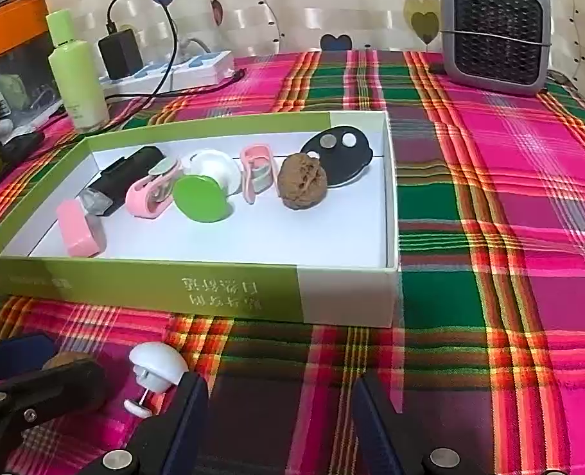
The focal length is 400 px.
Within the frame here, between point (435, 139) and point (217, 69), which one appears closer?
point (435, 139)

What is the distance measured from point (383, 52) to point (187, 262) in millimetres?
460

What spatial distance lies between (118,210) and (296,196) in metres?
0.130

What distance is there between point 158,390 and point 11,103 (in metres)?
0.634

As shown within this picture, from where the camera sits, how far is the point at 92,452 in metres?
0.128

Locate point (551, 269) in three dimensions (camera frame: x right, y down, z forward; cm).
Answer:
(13.5, 1.2, 17.3)

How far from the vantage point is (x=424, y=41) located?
0.514 meters

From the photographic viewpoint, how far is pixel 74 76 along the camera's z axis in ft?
1.194

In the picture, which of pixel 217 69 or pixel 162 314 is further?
pixel 217 69

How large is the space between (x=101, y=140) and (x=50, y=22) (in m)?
0.193

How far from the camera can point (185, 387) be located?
101 millimetres

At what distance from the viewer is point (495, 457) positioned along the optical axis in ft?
0.365

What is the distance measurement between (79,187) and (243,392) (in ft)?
0.762

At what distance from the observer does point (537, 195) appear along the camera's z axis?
0.221 metres

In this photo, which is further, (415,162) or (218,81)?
(218,81)

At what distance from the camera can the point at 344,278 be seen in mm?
145

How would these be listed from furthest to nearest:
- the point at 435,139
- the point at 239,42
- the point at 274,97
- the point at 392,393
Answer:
the point at 239,42 > the point at 274,97 > the point at 435,139 > the point at 392,393

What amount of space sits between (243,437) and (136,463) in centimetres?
7.1

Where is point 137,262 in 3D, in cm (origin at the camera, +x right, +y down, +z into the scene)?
(-6.6, 1.0, 15.9)

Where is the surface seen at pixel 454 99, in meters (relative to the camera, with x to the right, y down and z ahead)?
(0.157, -0.137, 0.347)

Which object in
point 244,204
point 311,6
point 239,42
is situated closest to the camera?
point 244,204

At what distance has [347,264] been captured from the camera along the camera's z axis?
0.630 ft

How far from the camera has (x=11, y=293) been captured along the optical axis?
203mm
